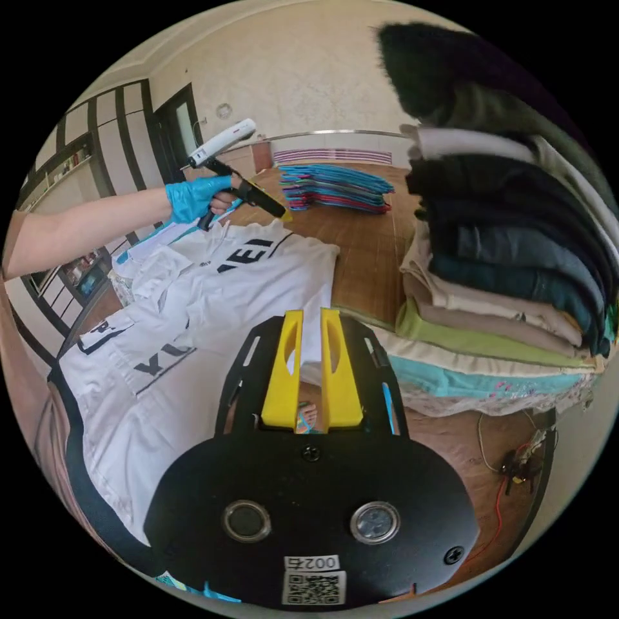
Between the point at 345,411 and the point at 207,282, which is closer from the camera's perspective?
the point at 345,411

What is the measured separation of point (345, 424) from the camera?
58 millimetres

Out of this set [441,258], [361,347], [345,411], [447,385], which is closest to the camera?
[345,411]

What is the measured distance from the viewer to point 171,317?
0.280 metres

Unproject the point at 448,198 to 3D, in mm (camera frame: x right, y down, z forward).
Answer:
(104, -86, 97)

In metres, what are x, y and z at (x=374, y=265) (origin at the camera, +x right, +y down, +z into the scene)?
(0.124, -0.093, 0.338)

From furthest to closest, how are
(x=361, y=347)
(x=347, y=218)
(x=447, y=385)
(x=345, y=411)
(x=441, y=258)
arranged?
1. (x=347, y=218)
2. (x=447, y=385)
3. (x=441, y=258)
4. (x=361, y=347)
5. (x=345, y=411)

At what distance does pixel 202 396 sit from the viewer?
18.9 cm

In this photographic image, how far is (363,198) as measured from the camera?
1.515ft

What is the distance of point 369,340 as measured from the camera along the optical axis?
92 millimetres

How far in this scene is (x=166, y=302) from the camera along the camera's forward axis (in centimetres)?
30.3

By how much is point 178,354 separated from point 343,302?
273 mm

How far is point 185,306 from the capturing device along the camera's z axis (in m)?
0.288

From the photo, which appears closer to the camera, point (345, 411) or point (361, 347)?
point (345, 411)

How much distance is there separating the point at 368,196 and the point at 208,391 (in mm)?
577

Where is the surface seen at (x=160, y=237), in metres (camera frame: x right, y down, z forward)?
(-0.647, -0.320, 0.575)

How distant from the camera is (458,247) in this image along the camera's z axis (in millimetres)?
105

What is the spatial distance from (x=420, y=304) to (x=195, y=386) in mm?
314

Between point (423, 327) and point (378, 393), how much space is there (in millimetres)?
189

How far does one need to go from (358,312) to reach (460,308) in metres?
0.145

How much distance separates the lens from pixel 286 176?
0.453 metres

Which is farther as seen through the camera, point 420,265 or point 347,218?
point 347,218

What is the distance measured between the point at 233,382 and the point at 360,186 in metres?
0.548
